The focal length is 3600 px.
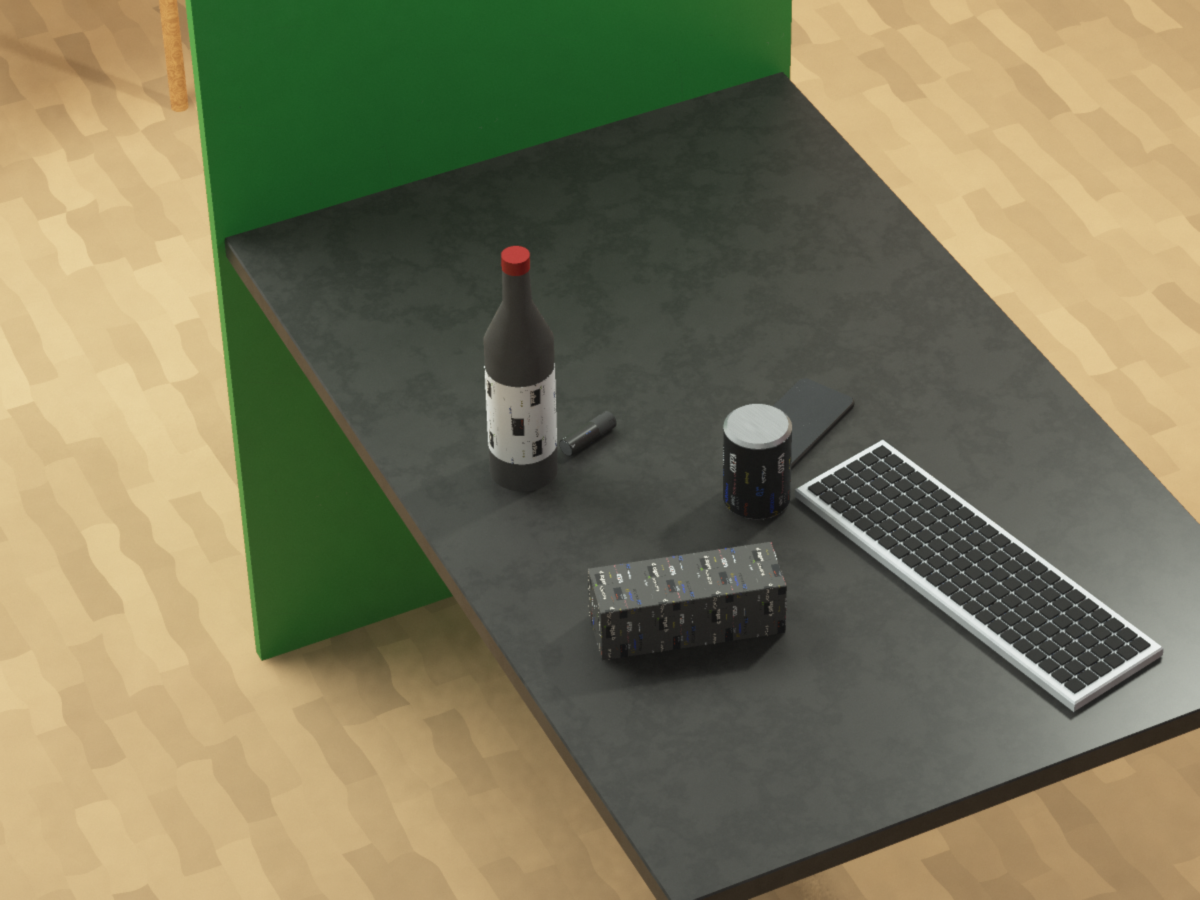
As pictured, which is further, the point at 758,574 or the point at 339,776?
the point at 339,776

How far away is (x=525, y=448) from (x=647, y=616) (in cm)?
29.0

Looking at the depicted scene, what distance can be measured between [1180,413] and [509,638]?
1.65m

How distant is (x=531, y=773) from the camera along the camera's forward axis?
462.3 cm

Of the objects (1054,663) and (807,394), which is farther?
(807,394)

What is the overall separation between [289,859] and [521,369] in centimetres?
94.2

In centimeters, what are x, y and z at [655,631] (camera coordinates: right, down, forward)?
(5.8, 18.9, 375.7)

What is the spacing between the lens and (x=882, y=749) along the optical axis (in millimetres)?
3665

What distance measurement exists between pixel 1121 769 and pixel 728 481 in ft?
3.13

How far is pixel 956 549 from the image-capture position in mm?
3868

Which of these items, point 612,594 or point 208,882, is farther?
point 208,882

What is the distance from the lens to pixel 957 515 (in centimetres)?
390.9

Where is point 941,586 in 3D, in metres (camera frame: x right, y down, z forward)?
(0.363, 0.145, 3.822)

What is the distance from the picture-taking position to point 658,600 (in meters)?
3.74

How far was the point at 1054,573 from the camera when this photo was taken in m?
3.83

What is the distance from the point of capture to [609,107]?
447.9 cm

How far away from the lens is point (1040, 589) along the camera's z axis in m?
3.82
